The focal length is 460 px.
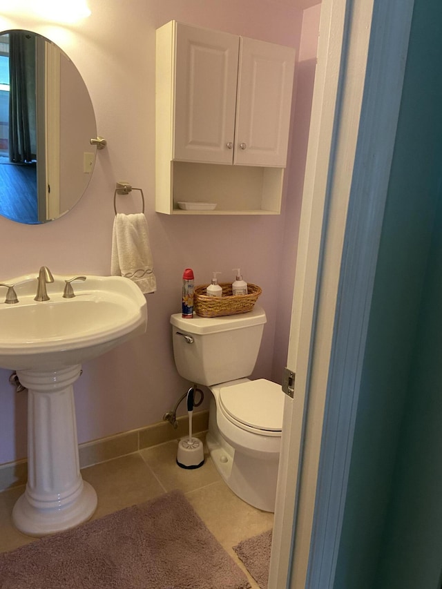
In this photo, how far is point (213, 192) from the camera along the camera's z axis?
2.21 metres

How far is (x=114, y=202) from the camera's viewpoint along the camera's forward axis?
6.41 feet

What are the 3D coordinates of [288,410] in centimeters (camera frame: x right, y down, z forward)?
(14, 25, 99)

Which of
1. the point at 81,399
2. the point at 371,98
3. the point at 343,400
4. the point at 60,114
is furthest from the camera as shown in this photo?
the point at 81,399

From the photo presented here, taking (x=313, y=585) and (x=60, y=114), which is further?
(x=60, y=114)

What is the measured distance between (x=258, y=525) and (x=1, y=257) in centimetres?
148

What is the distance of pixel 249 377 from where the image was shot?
259cm

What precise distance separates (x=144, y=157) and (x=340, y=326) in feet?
4.65

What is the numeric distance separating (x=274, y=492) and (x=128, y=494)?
2.09 ft

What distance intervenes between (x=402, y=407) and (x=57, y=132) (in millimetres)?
1545

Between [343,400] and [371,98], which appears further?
[343,400]

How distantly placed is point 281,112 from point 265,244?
2.17ft

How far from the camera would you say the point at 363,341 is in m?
0.88

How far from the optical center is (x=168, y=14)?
1.90 metres

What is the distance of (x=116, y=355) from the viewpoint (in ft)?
7.01

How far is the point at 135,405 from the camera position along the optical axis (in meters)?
2.26

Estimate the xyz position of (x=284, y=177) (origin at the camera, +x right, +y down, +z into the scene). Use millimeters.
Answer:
(325, -603, 2373)

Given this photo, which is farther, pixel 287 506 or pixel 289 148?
pixel 289 148

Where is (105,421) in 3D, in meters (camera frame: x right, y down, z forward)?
(-0.55, 0.60, 2.19)

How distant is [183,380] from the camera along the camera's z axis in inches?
93.4

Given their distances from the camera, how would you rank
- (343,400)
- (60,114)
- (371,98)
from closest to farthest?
(371,98), (343,400), (60,114)

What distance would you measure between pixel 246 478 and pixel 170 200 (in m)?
1.24

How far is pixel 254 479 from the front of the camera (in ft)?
6.53
